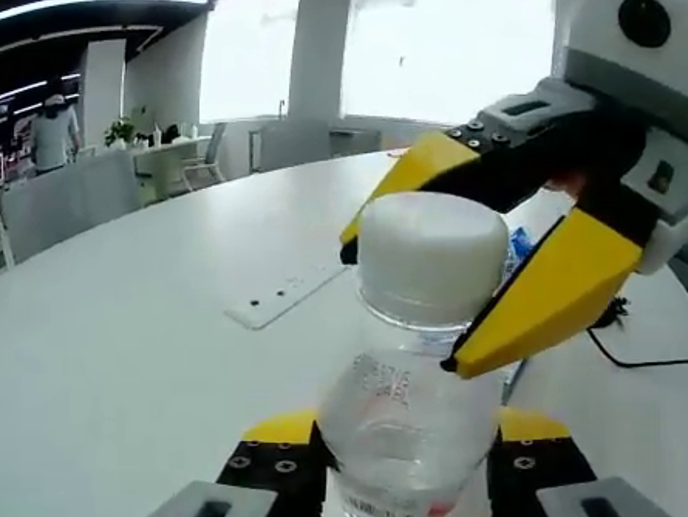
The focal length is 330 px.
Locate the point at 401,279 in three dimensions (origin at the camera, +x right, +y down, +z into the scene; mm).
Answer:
(11, 4, 64)

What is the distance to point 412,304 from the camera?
0.064m

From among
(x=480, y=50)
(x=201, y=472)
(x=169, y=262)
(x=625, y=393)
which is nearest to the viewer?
(x=201, y=472)

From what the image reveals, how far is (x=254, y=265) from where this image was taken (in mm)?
439

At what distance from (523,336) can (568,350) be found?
0.938ft

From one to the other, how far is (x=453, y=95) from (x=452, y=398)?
2.660 meters

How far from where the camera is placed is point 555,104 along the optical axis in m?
0.100

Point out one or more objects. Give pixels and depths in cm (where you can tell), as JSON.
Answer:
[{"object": "matt white plastic cap", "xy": [433, 256], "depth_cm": 6.0}, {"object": "clear bottle", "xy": [405, 397]}, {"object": "desk", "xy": [104, 366]}]

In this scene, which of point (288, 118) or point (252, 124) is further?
point (252, 124)

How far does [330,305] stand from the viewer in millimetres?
352

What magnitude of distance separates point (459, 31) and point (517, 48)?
0.479m

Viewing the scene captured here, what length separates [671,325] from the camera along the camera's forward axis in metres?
0.269

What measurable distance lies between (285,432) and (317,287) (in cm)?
29.7

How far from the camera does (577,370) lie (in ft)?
0.776

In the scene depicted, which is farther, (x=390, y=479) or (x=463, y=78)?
(x=463, y=78)

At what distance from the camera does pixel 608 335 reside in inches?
10.88

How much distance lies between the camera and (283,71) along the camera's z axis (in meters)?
3.046

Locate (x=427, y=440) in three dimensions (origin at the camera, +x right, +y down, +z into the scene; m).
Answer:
(0.020, 0.047, 0.072)
